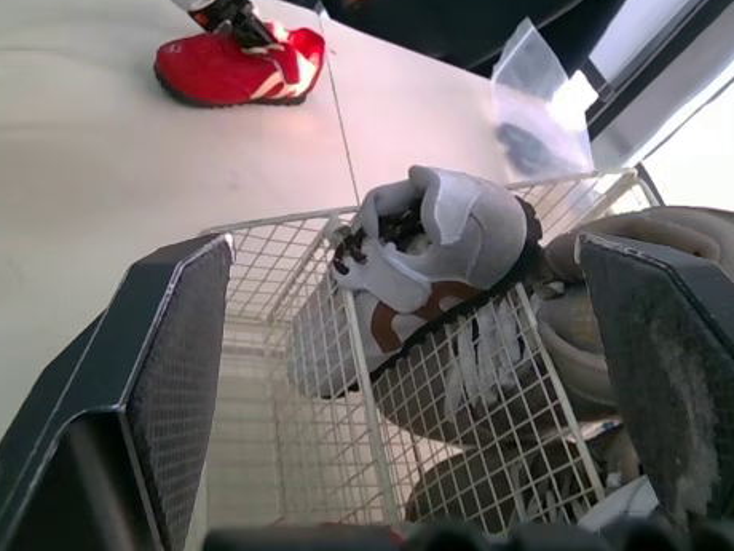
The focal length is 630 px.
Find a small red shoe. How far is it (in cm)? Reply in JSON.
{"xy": [206, 71], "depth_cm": 51.4}
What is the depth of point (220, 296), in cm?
9.5
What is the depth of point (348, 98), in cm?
66.0
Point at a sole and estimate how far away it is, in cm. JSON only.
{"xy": [169, 88], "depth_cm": 52.4}
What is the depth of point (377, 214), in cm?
31.0
